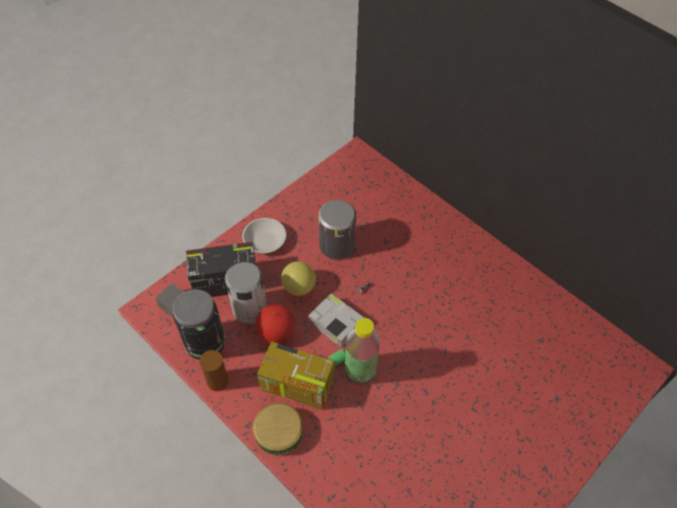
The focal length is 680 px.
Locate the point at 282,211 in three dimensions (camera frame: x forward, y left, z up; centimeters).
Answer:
(146.3, 12.0, 9.1)

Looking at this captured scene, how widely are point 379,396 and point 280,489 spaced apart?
97.2 centimetres

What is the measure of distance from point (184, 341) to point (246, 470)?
3.295ft

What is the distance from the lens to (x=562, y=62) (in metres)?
1.04

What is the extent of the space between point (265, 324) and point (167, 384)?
3.711ft

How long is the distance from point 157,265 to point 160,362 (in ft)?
1.31

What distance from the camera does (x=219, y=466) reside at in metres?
2.08

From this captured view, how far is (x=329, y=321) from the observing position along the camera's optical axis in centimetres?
127.8

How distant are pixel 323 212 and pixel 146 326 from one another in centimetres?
40.2

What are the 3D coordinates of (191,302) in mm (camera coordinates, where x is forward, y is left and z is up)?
(1172, 252, -84)

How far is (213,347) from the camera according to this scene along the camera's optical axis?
4.038 ft

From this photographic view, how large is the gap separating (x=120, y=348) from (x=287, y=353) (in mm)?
1300

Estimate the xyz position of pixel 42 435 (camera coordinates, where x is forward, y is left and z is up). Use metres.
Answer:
(2.136, 0.926, -0.567)

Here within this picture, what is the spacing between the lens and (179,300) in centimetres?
117.4

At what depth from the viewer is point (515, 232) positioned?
1.37 meters

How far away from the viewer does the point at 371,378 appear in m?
1.23

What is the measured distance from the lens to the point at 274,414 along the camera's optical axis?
45.89 inches

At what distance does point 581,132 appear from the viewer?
1.09 m
